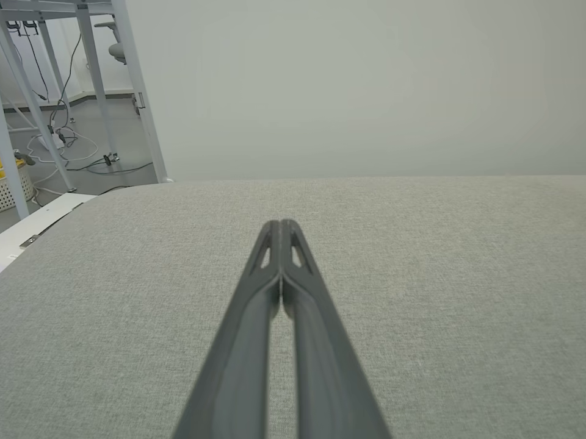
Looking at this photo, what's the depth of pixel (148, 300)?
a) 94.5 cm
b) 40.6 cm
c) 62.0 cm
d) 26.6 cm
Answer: d)
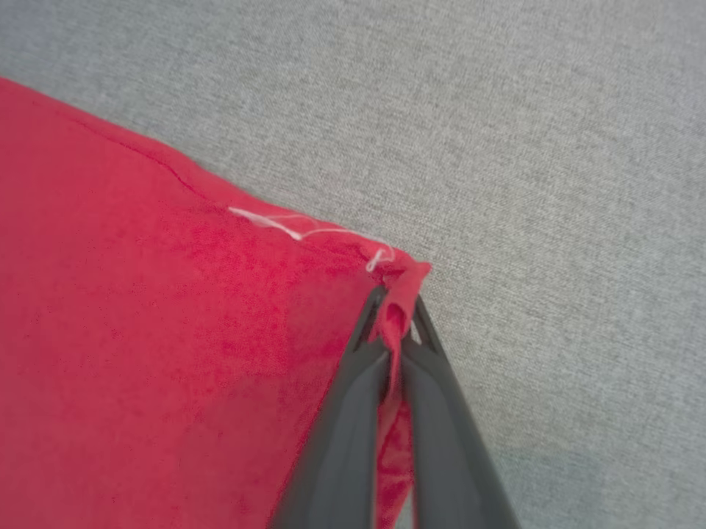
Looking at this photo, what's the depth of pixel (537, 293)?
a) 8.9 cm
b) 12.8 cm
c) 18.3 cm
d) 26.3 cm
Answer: b)
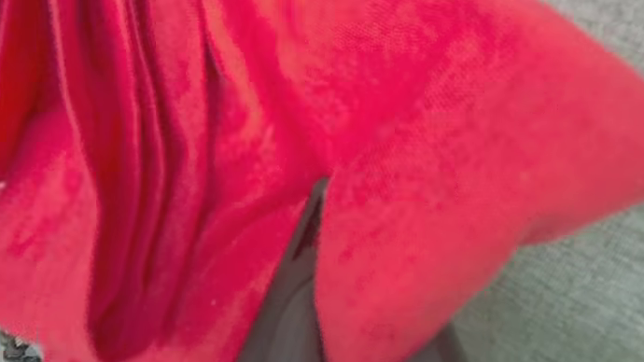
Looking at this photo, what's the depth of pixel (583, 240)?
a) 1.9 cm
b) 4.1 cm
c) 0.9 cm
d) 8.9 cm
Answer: d)
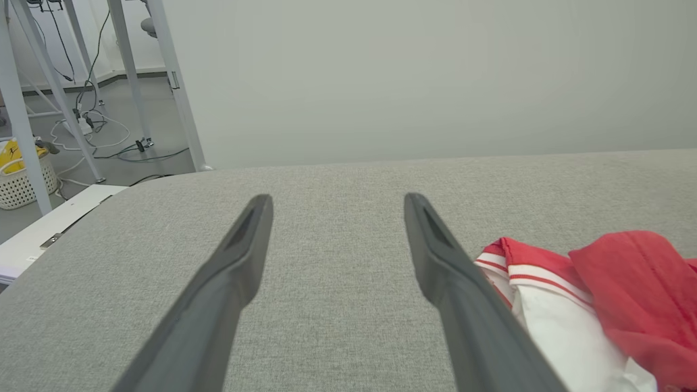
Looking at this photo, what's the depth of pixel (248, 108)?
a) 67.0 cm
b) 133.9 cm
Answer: a)
